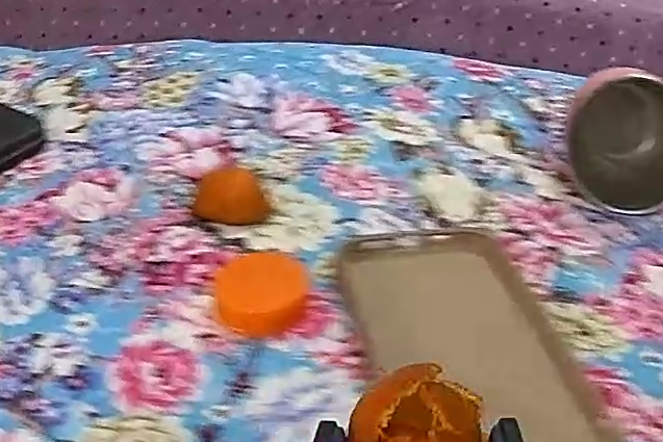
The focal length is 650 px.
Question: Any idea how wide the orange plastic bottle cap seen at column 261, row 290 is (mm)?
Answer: approx. 37 millimetres

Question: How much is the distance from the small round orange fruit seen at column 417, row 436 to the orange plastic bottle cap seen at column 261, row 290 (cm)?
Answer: approx. 15.4 centimetres

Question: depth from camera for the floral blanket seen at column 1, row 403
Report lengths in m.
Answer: approx. 0.195 metres

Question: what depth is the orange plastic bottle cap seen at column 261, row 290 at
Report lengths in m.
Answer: approx. 0.247 metres

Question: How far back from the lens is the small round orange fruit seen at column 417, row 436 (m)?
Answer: approx. 0.107 metres

